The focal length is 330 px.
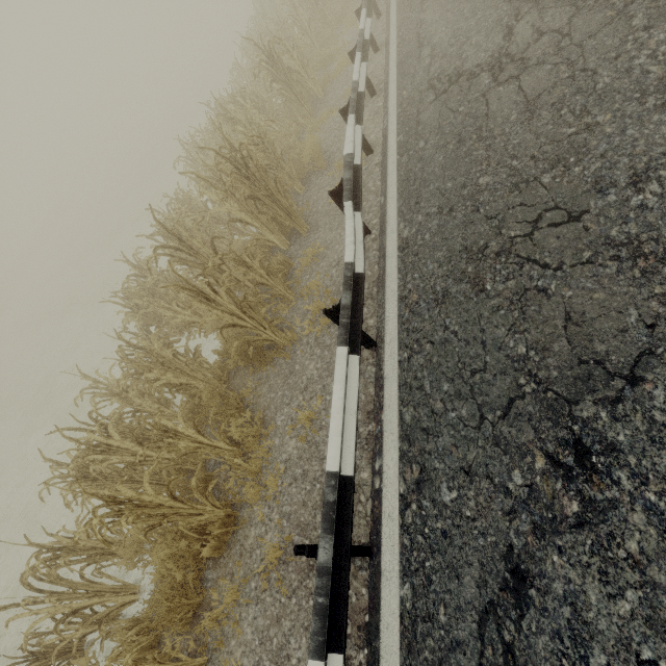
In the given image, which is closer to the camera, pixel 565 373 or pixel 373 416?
pixel 565 373

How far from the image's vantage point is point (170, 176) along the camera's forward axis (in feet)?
63.8

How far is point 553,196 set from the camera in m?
3.17

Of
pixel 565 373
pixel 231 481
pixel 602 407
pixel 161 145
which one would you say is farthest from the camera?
pixel 161 145

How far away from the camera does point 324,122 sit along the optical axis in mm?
7898

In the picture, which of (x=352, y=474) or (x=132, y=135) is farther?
(x=132, y=135)

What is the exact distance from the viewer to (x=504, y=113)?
4.09 meters

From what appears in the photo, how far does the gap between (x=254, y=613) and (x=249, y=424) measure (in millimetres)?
1913

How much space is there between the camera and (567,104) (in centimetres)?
355

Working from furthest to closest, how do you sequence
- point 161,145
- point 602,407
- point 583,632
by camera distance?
point 161,145
point 602,407
point 583,632

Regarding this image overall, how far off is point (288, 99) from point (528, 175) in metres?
7.00

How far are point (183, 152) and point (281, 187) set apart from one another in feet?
59.7

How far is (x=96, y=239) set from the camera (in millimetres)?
25953

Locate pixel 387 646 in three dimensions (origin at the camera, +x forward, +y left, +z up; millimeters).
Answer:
(2414, -396, -2274)

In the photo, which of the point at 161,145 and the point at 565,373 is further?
the point at 161,145

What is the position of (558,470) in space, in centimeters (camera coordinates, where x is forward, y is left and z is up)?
(224, -151, -93)

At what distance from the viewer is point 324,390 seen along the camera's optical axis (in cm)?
410

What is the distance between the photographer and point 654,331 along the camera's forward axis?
7.38 feet

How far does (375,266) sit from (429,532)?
123 inches

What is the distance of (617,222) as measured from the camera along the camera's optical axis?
2705 mm

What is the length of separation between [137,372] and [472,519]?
5599mm
